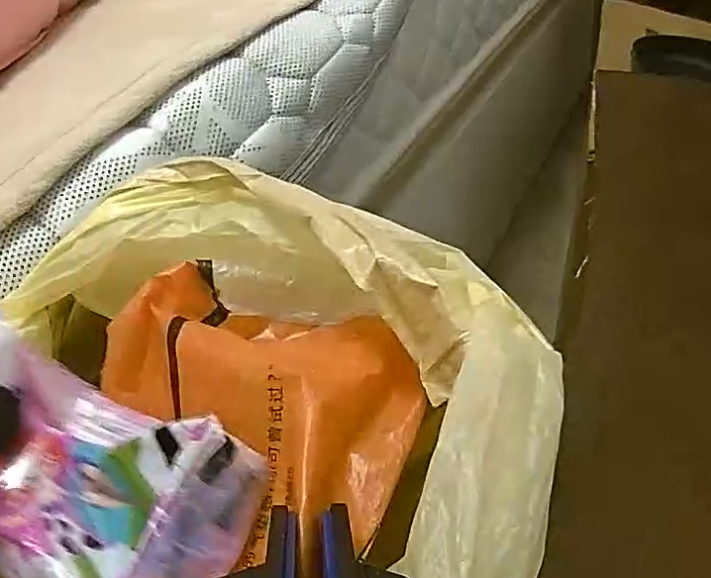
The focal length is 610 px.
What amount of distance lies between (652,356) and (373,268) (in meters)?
0.077

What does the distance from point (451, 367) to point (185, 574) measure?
72 millimetres

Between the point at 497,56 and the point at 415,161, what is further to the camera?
the point at 497,56

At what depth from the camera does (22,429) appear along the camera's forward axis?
0.141m

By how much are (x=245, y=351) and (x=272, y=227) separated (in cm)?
4.2

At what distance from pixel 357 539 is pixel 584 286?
3.97 inches

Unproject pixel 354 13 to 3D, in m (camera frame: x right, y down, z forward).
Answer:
(0.002, -0.178, 0.366)

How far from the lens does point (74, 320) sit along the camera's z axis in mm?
208

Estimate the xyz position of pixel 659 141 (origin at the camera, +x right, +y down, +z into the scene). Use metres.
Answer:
(0.118, -0.061, 0.214)

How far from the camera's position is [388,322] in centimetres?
13.6

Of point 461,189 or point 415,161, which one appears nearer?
point 415,161

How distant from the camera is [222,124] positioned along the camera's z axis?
0.303 m

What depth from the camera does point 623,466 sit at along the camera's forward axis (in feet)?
0.417

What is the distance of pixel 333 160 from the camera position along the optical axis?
1.259 ft

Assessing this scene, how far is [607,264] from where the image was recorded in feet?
0.571

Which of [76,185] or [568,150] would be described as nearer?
[76,185]

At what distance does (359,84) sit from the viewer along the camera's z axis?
0.374 metres

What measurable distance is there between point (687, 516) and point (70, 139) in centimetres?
28.5

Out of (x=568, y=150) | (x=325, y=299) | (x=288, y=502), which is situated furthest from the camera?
(x=568, y=150)

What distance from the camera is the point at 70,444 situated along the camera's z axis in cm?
13.8

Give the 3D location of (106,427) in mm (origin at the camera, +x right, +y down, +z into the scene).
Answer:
(-61, 33, 138)

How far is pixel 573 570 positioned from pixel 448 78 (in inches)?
21.47

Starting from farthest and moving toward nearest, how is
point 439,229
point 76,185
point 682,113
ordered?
point 439,229, point 76,185, point 682,113
